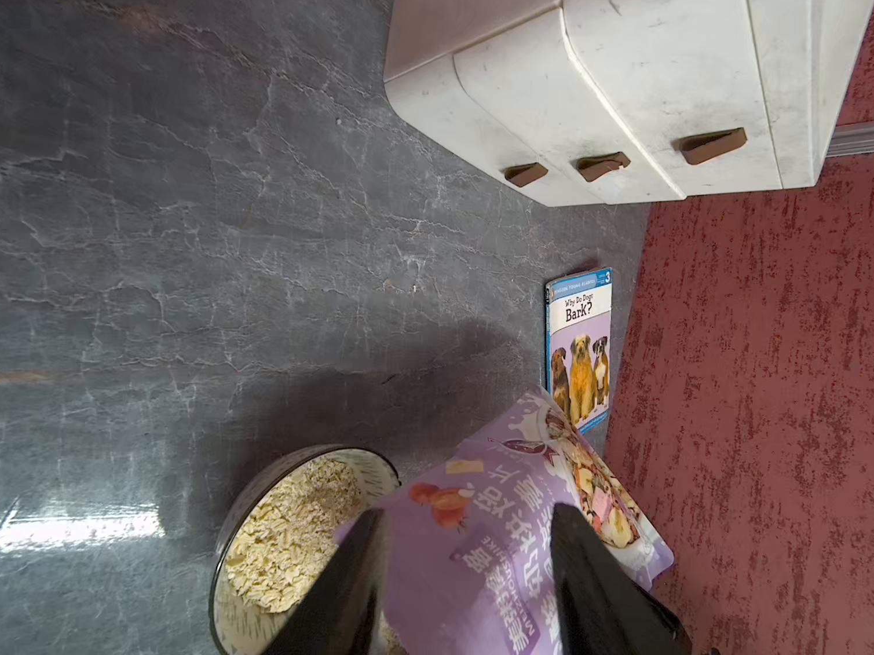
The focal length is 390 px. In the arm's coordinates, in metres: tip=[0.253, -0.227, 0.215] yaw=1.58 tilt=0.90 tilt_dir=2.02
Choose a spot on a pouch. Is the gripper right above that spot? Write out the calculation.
Pouch: pixel (478, 537)
Going straight down, the gripper lands at: (206, 366)
Error right in the picture ~ 0.083 m
Error up in the picture ~ -0.082 m
Picture right, in the arm's axes = (cos(yaw), sin(yaw)) = (cos(1.58), sin(1.58)) = (-0.009, 1.000)
Picture up, in the arm's axes = (-sin(yaw), cos(yaw)) = (-1.000, -0.009)
Move = error right * picture right + error up * picture up = 0.083 * (-0.009, 1.000) + (-0.082) * (-1.000, -0.009) = (0.081, 0.084) m
New position = tip + move = (0.253, -0.227) + (0.081, 0.084) = (0.334, -0.143) m
Length of the move = sqrt(0.081**2 + 0.084**2) = 0.117 m
Lined up (within 0.02 m)? 0.117 >= 0.02, so no
